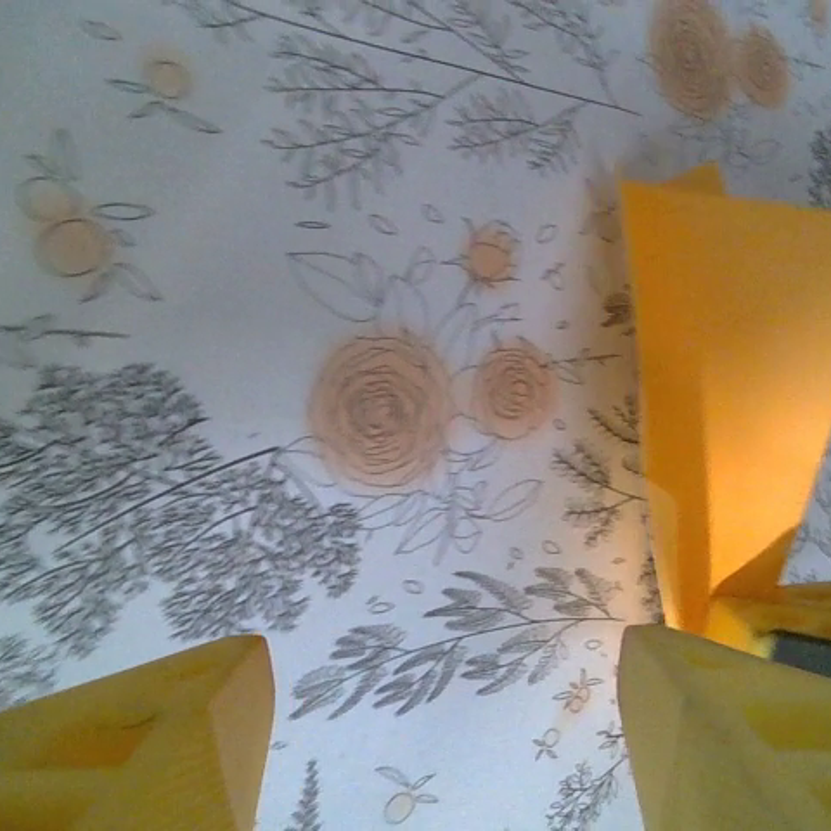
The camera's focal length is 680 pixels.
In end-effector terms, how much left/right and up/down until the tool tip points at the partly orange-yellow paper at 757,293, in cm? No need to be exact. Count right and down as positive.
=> [9, -2]
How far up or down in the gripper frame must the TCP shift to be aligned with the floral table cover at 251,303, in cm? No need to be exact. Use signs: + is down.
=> -3
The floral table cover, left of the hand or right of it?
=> left
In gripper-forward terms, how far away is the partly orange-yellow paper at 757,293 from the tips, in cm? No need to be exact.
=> 11
